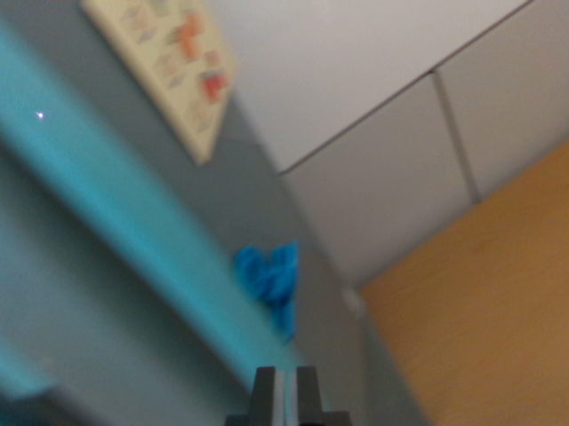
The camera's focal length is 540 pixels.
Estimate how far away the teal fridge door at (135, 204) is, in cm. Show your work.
True size: about 2.3 cm
Edge pixels: (102, 237), (158, 182)
Size in pixels = sqrt((158 - 102)^2 + (237 - 182)^2) = 78 px
Depth = focal length * true size / size in pixels = 540 * 2.3 / 78 = 15.9 cm
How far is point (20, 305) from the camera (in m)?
0.171
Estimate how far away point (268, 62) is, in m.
0.519
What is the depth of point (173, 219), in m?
0.171
